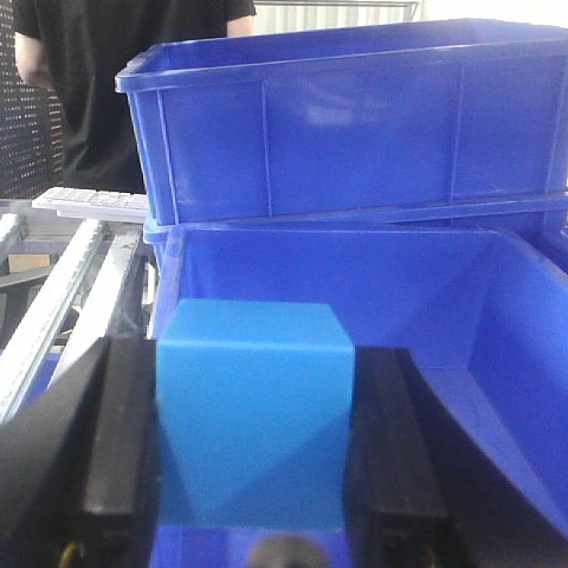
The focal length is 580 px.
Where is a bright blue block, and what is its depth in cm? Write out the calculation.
Pixel: (252, 410)
Edges: (250, 526), (258, 301)
Size in the image = sqrt((258 - 250)^2 + (526 - 301)^2) = 225 px
True size ≈ 4.4 cm
Depth = focal length * true size / size in the image = 580 * 4.4 / 225 = 11.3 cm
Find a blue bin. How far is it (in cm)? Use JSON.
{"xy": [439, 295], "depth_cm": 62.2}
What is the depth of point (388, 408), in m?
0.10
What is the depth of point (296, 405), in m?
0.10
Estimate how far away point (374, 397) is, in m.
0.10
